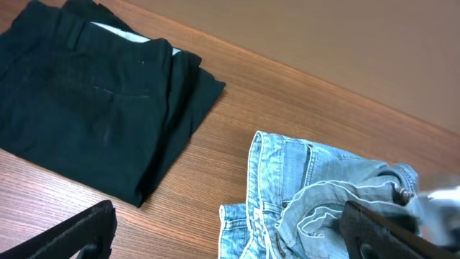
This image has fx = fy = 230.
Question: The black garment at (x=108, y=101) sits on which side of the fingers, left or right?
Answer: left

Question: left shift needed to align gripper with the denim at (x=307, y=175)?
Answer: no

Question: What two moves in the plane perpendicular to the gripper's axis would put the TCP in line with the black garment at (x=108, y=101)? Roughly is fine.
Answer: left: 18 cm and down: 4 cm

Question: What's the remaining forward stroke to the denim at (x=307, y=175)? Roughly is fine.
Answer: 22 cm

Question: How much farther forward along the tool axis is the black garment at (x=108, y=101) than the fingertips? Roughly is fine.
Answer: 25 cm

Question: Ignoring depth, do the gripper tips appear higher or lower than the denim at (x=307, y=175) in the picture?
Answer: lower

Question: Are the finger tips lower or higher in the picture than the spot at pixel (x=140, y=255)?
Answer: higher

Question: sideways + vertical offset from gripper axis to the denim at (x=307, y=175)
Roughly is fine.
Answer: right: 12 cm and down: 15 cm

